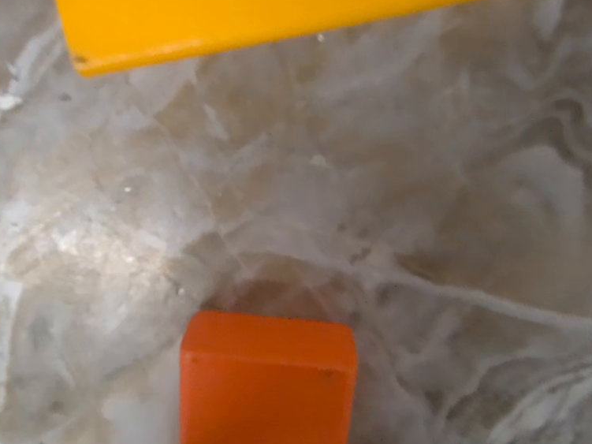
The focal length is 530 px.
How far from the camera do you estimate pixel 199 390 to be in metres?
0.087

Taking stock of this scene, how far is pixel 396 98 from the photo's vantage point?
86mm

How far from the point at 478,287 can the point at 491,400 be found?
0.023 metres

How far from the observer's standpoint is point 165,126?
88 mm

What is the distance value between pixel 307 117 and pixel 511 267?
0.043 m

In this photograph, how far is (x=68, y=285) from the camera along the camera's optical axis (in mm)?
97

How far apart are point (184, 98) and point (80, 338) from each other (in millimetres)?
48

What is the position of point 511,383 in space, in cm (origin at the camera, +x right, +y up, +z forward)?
(4.1, -2.9, 10.1)

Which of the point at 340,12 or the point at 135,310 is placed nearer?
the point at 340,12

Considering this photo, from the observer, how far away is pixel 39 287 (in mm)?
97

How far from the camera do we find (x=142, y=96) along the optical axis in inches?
3.42

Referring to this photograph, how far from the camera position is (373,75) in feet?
0.281

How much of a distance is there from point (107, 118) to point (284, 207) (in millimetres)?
32

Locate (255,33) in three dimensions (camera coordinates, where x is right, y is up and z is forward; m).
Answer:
(-0.005, 0.022, 0.070)

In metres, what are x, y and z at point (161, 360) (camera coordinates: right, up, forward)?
(-0.027, -0.026, 0.101)

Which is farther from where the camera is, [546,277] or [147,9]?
[546,277]

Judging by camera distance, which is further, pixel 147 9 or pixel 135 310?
pixel 135 310

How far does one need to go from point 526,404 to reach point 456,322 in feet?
0.074

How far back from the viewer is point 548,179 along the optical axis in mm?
90

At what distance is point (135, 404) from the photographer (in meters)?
0.104

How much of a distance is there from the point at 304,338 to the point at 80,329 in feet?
0.145
